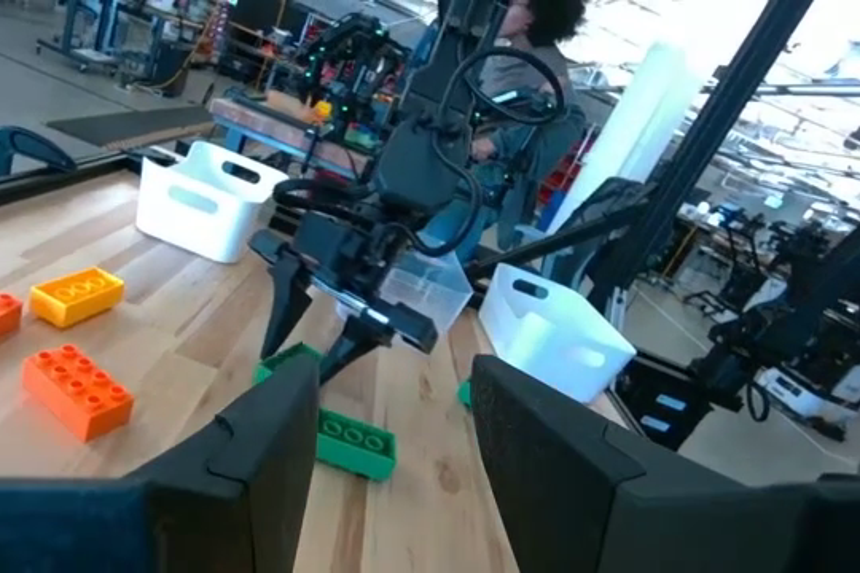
Answer: to be horizontally centred in the photo, the red-orange block near (72, 387) moves right.
The answer for where the yellow-orange block near (83, 293) is vertically in the image relative to the red-orange block near (72, 387) is up.
to get centred horizontally in the frame, the yellow-orange block near (83, 293) needs to go right.
